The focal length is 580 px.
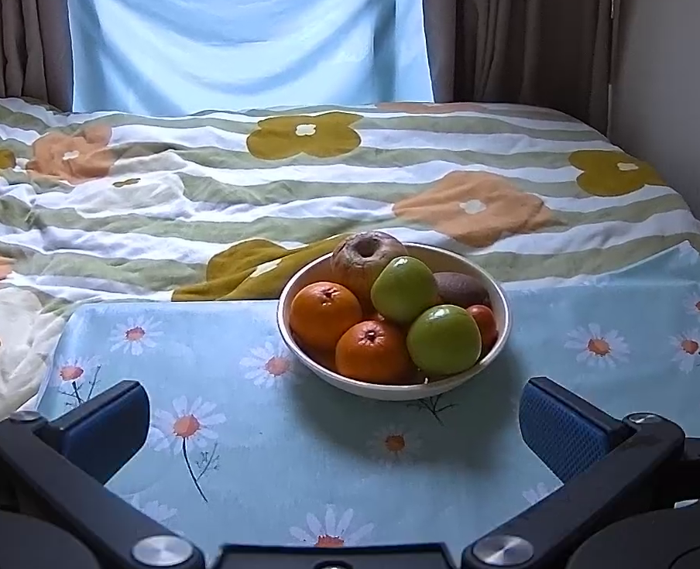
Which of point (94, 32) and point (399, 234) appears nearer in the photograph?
point (399, 234)

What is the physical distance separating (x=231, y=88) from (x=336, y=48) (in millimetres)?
344

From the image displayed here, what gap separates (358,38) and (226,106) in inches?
18.11

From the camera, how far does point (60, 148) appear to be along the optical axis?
128.7cm

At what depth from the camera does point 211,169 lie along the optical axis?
118.7 centimetres

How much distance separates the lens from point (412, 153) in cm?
122.6

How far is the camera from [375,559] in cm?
6.4

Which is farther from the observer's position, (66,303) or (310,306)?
(66,303)

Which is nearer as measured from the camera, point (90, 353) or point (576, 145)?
point (90, 353)

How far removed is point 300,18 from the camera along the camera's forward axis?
158.7 cm

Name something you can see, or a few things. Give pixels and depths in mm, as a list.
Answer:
- bed (187,197): 1105 mm
- brownish apple (365,255): 512 mm
- kiwi (458,288): 501 mm
- small red fruit (484,320): 463 mm
- daisy-print blue cloth (203,437): 420 mm

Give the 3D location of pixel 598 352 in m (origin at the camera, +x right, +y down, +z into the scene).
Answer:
(0.223, 0.063, 0.483)

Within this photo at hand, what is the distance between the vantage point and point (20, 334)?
0.777 m

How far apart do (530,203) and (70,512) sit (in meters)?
1.058

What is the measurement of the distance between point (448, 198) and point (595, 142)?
0.512 meters

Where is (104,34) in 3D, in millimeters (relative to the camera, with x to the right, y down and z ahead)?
(-757, -768, 1550)

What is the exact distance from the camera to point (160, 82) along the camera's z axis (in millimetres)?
1652

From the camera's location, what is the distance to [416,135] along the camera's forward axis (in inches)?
50.87
